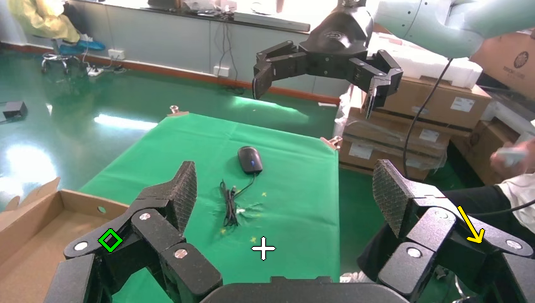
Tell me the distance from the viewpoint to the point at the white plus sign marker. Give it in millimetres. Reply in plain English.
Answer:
528 millimetres from the camera.
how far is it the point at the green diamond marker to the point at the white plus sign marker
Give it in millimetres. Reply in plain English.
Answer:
Somewhere around 465 millimetres.
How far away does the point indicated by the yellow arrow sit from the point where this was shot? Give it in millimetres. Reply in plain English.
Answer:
About 95 millimetres from the camera.
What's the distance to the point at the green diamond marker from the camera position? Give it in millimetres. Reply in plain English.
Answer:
The point at the green diamond marker sits about 95 millimetres away.
